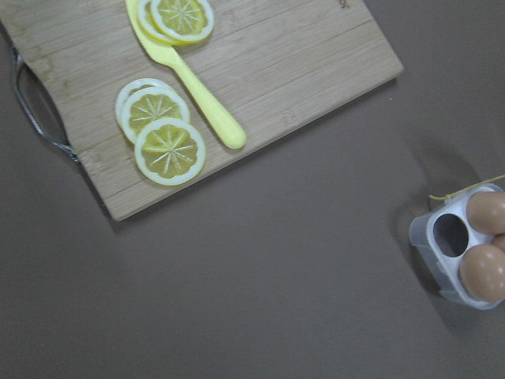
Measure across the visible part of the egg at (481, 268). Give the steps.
True span ≈ 4.9 cm
Edges: (481, 244), (481, 299)
Apparent span = 299 - 244 = 55 px
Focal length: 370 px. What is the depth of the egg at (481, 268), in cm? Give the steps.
Distance = focal length · true span / apparent span = 370 · 4.9 / 55 = 33.0 cm
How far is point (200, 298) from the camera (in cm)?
32.4
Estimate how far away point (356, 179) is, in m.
0.373
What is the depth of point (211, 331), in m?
0.321
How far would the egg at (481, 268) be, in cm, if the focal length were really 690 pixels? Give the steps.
Distance = focal length · true span / apparent span = 690 · 4.9 / 55 = 61.5 cm
